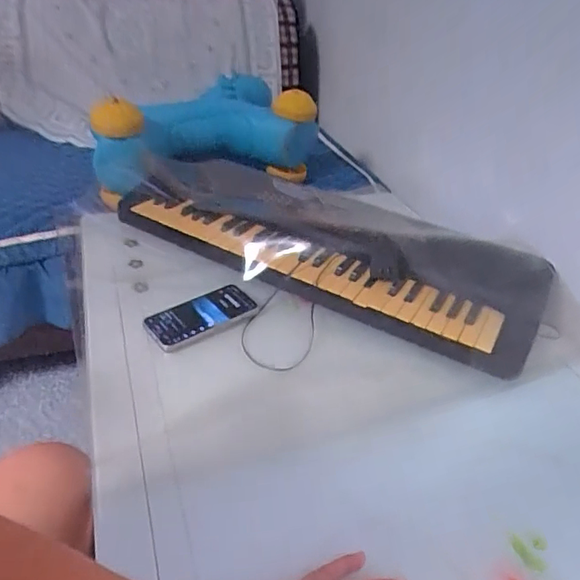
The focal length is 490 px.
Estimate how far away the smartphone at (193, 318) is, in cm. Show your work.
Edge pixels: (152, 338), (251, 298)
Actual span across the view ≈ 15.5 cm
Apparent span = sqrt((251 - 152)^2 + (338 - 298)^2) = 107 px
Distance = focal length * actual span / apparent span = 490 * 15.5 / 107 = 71.0 cm
